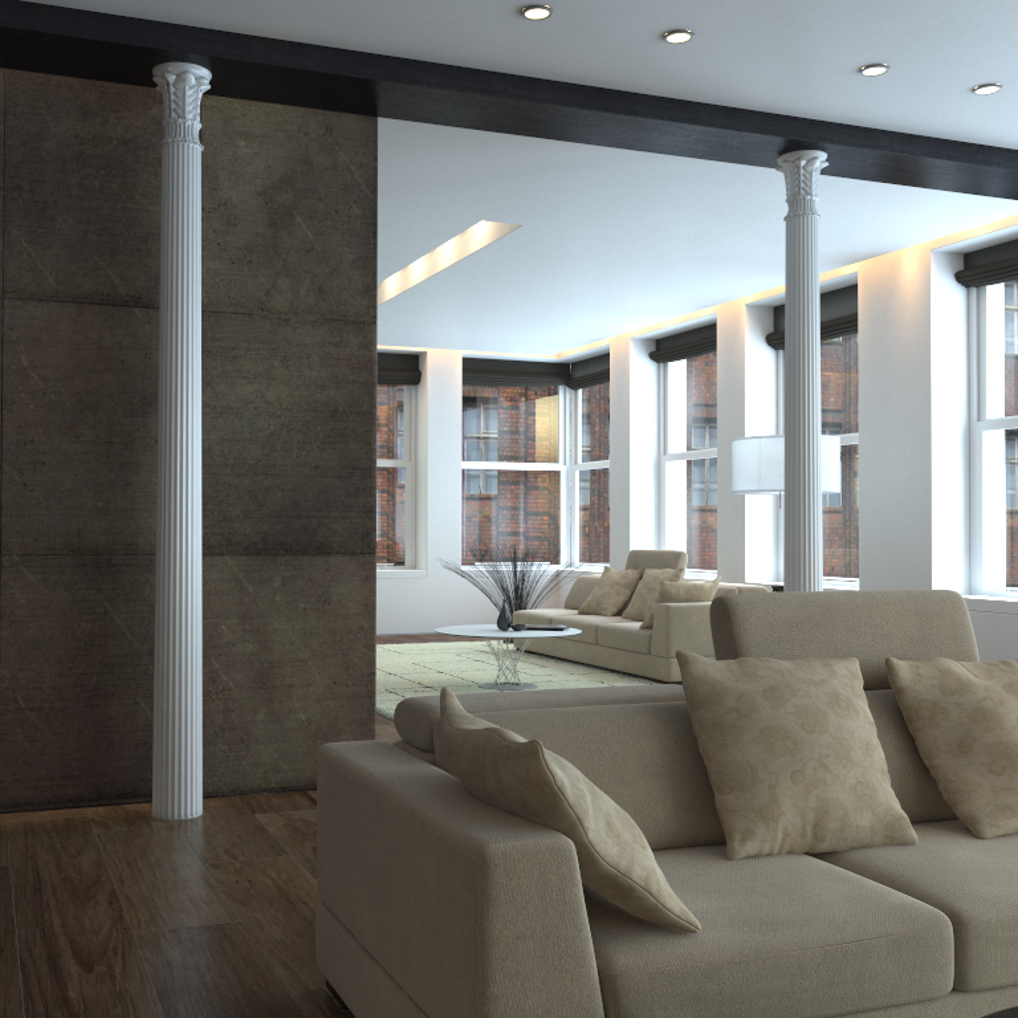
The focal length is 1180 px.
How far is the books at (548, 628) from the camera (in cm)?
828.2
